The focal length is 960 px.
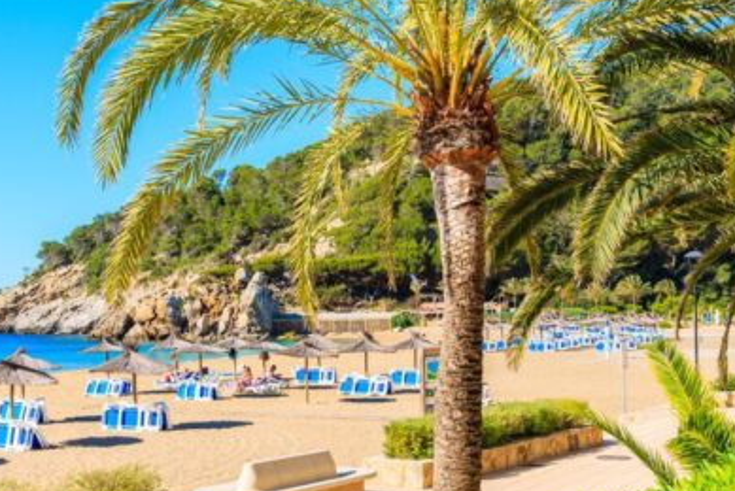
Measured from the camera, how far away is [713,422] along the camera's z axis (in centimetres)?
650

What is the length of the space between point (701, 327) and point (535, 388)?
139ft

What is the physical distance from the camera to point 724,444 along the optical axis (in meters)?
6.47

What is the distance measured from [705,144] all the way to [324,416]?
17.6m

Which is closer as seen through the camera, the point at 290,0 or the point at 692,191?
the point at 290,0

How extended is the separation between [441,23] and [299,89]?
4.56 ft

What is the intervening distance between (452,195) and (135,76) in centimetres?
250

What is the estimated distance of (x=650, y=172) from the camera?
8.93 metres

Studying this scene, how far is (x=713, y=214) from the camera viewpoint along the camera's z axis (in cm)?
1021

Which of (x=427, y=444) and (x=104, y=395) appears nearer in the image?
(x=427, y=444)

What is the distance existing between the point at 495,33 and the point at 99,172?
3016 millimetres

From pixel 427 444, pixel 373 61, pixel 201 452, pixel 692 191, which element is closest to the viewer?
pixel 373 61

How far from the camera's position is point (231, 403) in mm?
28862

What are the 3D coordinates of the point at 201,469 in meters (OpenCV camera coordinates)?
(-2.90, 3.89, 16.41)

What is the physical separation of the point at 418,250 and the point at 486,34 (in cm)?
6999

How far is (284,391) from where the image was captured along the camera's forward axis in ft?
105

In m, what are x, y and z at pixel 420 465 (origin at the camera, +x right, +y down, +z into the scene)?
(0.70, 3.01, 13.13)

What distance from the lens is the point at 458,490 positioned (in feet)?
24.0

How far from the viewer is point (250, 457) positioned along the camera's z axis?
1766 cm

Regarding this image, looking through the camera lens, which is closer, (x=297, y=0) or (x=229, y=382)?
(x=297, y=0)

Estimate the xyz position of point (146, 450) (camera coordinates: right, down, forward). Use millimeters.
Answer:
(-4437, 4105, 18825)

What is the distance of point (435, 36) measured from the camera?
23.9 feet

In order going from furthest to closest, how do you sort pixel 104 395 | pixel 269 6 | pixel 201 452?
1. pixel 104 395
2. pixel 201 452
3. pixel 269 6
